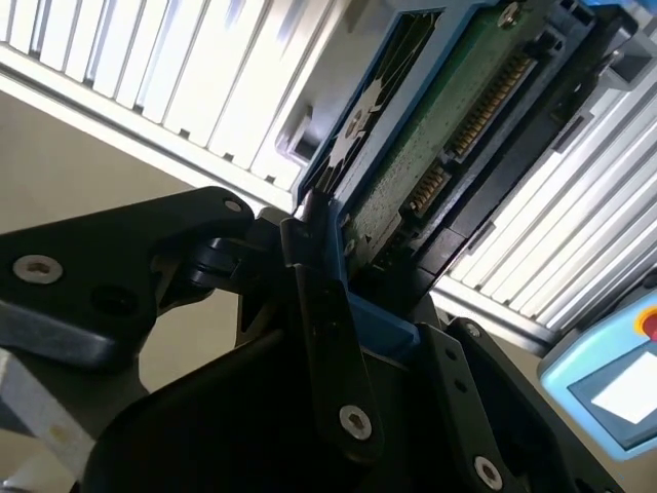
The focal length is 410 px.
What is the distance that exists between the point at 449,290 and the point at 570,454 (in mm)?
351

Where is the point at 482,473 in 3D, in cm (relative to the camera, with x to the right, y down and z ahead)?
(2.6, 3.9, 6.8)

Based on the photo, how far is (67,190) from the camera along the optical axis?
0.39 metres

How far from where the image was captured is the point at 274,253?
0.12 m

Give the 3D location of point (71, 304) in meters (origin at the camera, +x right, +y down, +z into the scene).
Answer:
(-0.040, 0.009, 0.063)

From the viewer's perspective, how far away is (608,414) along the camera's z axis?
46.2 cm

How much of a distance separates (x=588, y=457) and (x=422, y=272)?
0.06m

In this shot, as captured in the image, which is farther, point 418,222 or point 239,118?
point 239,118

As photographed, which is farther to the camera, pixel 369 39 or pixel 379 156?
pixel 369 39

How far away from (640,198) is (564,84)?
355mm

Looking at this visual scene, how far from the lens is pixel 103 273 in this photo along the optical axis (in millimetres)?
72

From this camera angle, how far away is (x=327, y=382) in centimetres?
7.0

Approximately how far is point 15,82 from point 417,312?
391 millimetres

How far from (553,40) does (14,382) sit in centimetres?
12.3

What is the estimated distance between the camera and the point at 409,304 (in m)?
0.12

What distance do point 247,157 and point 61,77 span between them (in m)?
0.17

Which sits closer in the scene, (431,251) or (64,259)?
(64,259)

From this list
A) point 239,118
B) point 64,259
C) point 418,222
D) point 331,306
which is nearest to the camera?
point 64,259

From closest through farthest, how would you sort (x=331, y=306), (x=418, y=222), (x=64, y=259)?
(x=64, y=259) → (x=331, y=306) → (x=418, y=222)

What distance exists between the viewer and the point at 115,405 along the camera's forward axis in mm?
61

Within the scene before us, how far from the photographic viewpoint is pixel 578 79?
9.3 cm

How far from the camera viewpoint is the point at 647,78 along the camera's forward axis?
0.32 metres

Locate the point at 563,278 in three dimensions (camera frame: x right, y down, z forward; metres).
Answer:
(0.242, 0.035, 0.412)
